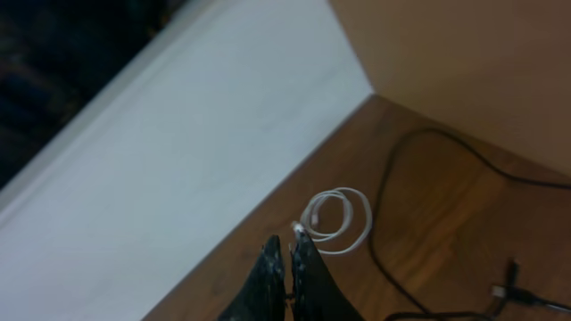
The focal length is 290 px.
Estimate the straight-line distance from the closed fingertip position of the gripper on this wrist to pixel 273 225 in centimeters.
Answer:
53.8

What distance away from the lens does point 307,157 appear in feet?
2.233

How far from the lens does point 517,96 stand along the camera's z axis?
0.366 m

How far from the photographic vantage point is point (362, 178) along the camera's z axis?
569mm

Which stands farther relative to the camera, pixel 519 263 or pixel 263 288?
pixel 519 263

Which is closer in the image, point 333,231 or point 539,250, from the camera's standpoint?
point 539,250

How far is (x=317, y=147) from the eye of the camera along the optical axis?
0.681 meters

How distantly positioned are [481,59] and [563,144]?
0.496 feet

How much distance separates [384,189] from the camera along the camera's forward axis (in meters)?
0.531

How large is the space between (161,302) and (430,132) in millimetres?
691

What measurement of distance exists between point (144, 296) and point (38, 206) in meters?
0.309

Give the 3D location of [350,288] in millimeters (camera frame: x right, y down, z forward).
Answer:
(109, 209, 465)

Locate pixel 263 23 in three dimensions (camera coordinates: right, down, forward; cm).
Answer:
(-3.3, -23.2, 49.3)

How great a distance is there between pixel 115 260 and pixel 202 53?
43.7cm

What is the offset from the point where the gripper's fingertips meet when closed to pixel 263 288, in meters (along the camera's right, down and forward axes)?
(-0.004, -0.007, -0.032)

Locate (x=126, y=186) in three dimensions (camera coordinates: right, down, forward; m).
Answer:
(-0.278, 0.049, 0.512)

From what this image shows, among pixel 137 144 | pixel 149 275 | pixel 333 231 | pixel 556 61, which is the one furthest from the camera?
pixel 149 275

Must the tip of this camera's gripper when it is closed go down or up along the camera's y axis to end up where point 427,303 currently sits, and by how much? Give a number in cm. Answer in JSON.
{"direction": "down", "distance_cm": 16.6}

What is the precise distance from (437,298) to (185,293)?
51.2cm

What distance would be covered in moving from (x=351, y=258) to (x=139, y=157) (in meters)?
0.403

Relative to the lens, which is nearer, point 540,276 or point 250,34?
point 540,276

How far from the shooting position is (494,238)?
0.400 meters

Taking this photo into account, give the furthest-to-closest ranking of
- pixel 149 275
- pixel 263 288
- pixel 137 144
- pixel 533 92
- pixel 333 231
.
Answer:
pixel 149 275, pixel 333 231, pixel 137 144, pixel 533 92, pixel 263 288

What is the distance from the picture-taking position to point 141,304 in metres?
0.652

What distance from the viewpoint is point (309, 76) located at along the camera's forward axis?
0.583 meters

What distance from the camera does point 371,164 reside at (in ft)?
1.892

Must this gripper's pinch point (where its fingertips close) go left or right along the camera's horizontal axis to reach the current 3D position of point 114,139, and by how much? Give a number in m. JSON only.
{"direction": "left", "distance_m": 0.273}
